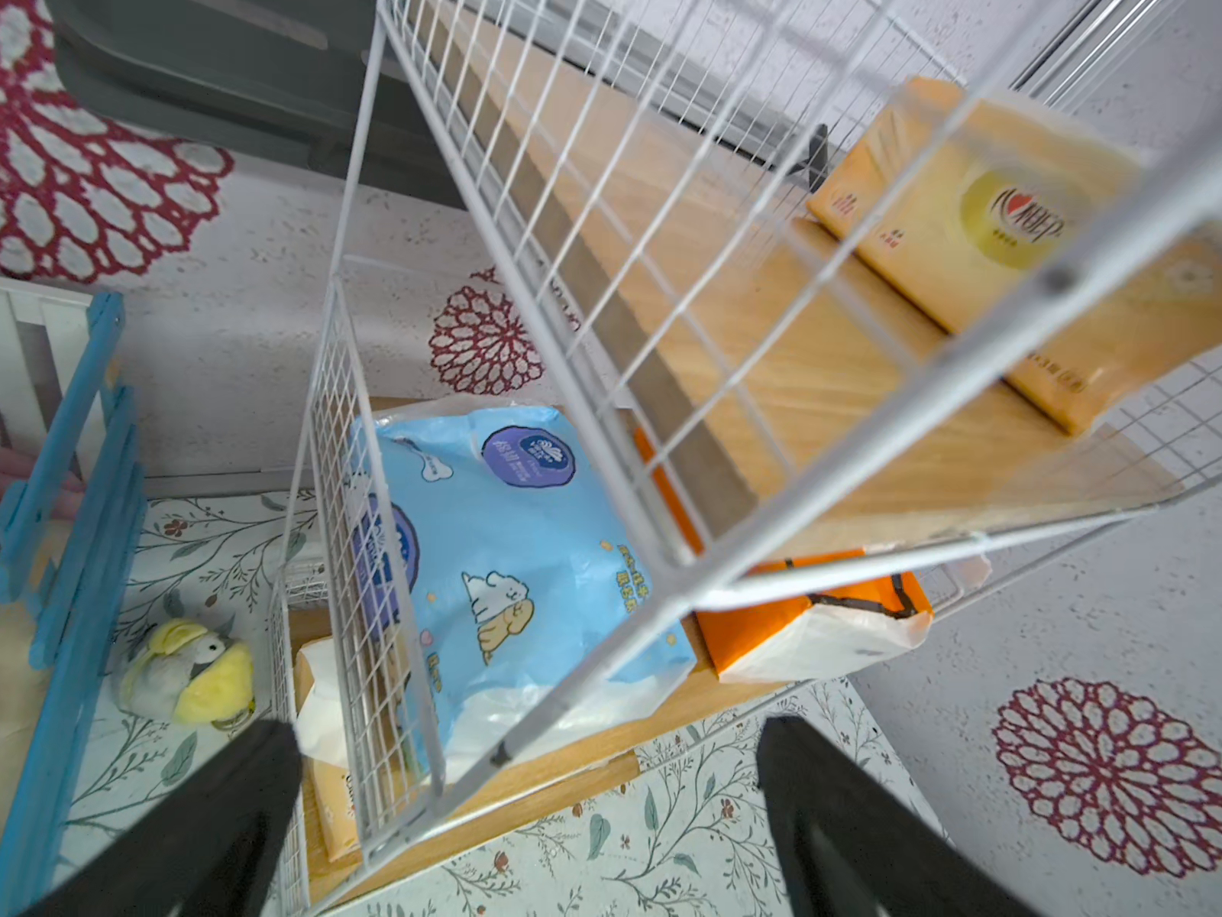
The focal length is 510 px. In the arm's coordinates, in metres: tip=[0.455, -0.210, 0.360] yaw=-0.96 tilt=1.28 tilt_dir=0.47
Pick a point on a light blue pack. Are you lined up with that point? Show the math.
Light blue pack: pixel (524, 571)
Going straight down, the gripper lands at: (542, 744)
Gap right in the picture: about 0.019 m (measured parallel to the ground, though from here the point appears left of the landing spot)
Gap up in the picture: about 0.074 m
Picture right, in the arm's axes = (cos(yaw), sin(yaw)) = (cos(-0.96), sin(-0.96)) = (0.574, -0.819)
Picture up, in the arm's axes = (-sin(yaw), cos(yaw)) = (0.819, 0.574)
Move = gap right * picture right + gap up * picture up = 0.019 * (0.574, -0.819) + 0.074 * (0.819, 0.574) = (0.072, 0.027) m
Target = tip + move = (0.455, -0.210) + (0.072, 0.027) = (0.527, -0.183) m
Length of the move = sqrt(0.072^2 + 0.027^2) = 0.077 m
Lined up (within 0.02 m)? 0.077 >= 0.02, so no
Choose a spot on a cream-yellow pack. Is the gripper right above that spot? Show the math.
Cream-yellow pack: pixel (1002, 196)
Going straight down, the gripper lands at: (542, 744)
Gap right in the picture: about 0.121 m
Gap up in the picture: about 0.145 m
Picture right, in the arm's axes = (cos(yaw), sin(yaw)) = (cos(-0.96), sin(-0.96)) = (0.574, -0.819)
Picture up, in the arm's axes = (-sin(yaw), cos(yaw)) = (0.819, 0.574)
Move = gap right * picture right + gap up * picture up = 0.121 * (0.574, -0.819) + 0.145 * (0.819, 0.574) = (0.188, -0.016) m
Target = tip + move = (0.455, -0.210) + (0.188, -0.016) = (0.643, -0.226) m
Length of the move = sqrt(0.188^2 + (-0.016)^2) = 0.189 m
Lined up (within 0.02 m)? 0.189 >= 0.02, so no
